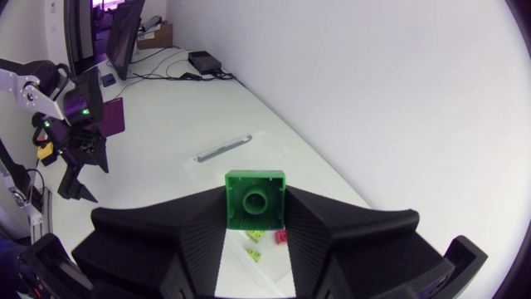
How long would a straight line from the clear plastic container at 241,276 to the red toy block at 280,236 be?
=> 12.7 cm
